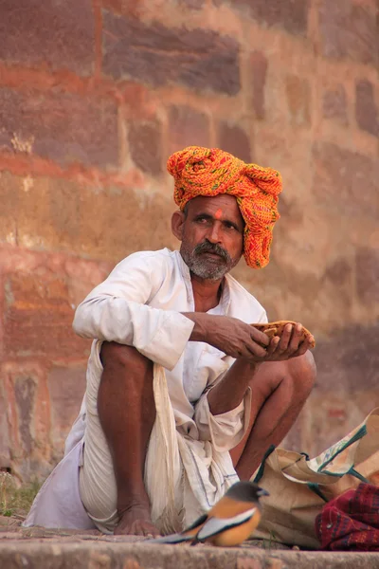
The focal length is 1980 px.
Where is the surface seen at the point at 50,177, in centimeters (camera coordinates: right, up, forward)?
(-69, 53, 980)

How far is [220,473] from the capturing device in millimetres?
7004

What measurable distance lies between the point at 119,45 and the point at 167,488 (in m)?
4.16

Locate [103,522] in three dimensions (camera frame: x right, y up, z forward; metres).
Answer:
(-0.29, -0.80, 6.70)

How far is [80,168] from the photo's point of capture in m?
10.00

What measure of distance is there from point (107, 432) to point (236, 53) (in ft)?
16.9

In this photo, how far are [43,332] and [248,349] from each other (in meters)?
3.04

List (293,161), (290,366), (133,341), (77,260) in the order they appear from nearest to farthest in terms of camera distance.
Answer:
(133,341) < (290,366) < (77,260) < (293,161)

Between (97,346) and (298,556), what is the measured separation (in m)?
1.62

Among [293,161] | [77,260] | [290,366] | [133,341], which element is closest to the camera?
[133,341]

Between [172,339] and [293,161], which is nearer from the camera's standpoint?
[172,339]

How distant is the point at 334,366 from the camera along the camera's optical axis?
12.1 metres

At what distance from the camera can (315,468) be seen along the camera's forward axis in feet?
22.0

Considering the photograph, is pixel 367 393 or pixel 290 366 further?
pixel 367 393

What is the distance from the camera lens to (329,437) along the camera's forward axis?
12.0 m

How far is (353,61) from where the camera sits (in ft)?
40.9

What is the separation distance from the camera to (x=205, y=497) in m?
6.62

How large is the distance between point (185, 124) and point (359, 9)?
218cm

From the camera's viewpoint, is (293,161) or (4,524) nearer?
(4,524)

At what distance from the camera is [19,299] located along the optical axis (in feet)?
31.0

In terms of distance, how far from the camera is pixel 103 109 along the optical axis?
10.2 metres

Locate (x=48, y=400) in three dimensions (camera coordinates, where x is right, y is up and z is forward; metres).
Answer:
(-0.69, -0.57, 9.66)

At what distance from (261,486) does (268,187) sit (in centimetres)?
179
